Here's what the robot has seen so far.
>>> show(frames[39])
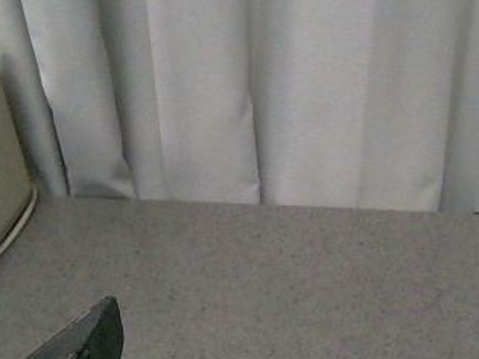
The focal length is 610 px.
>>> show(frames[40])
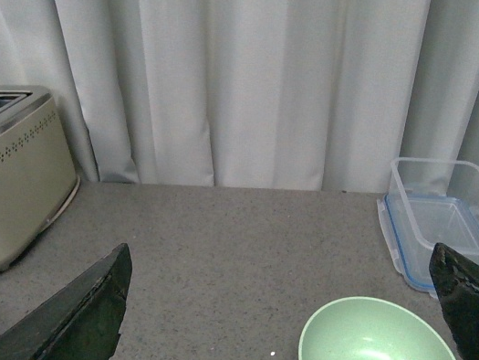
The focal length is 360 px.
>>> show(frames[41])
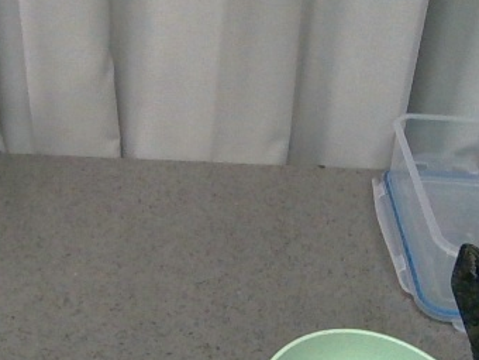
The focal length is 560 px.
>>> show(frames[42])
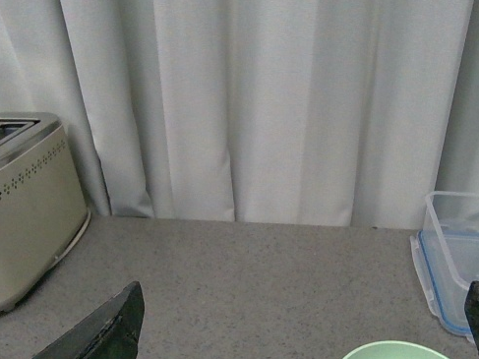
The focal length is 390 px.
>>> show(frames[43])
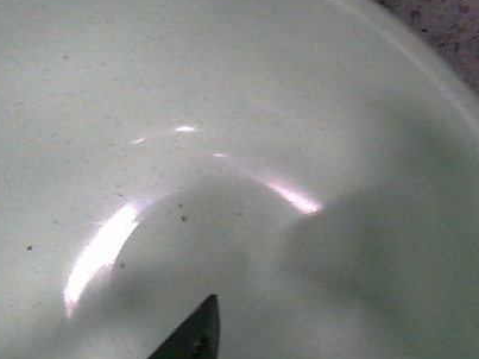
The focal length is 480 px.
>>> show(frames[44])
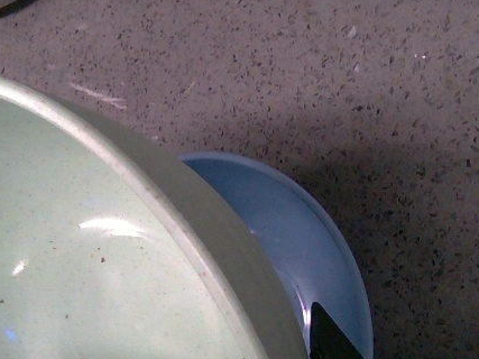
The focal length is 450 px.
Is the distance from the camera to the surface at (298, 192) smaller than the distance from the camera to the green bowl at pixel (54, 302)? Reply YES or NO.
NO
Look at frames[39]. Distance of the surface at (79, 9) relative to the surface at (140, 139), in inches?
5.8
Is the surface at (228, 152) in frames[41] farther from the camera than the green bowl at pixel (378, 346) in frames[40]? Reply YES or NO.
YES
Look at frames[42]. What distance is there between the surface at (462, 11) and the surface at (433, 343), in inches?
15.5
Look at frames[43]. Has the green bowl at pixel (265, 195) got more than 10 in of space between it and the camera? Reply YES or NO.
NO
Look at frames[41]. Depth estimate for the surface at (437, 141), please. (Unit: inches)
24.8
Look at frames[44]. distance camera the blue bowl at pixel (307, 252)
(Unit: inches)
7.5
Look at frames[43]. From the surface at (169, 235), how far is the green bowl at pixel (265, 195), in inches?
1.1
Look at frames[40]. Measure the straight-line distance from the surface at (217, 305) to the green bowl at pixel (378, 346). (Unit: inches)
7.1
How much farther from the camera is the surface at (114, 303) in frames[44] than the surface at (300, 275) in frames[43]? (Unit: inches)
0.9
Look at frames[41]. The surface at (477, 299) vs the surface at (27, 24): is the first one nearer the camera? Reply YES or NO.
YES
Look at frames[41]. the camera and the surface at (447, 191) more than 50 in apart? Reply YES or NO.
NO
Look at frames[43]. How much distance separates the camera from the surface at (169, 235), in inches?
4.8
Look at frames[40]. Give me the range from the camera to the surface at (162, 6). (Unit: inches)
18.9
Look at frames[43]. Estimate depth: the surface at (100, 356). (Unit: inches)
4.9
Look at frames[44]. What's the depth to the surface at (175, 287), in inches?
5.1
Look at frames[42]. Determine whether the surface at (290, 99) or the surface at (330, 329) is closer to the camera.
surface at (330, 329)
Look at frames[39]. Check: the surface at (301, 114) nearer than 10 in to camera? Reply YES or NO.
NO
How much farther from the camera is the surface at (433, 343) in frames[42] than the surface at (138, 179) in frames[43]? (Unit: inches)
11.4
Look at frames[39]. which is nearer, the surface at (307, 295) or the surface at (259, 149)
surface at (307, 295)
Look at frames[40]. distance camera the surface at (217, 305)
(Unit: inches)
17.0
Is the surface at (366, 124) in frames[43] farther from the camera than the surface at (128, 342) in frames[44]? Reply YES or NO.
NO
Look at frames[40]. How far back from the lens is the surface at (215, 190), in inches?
25.1
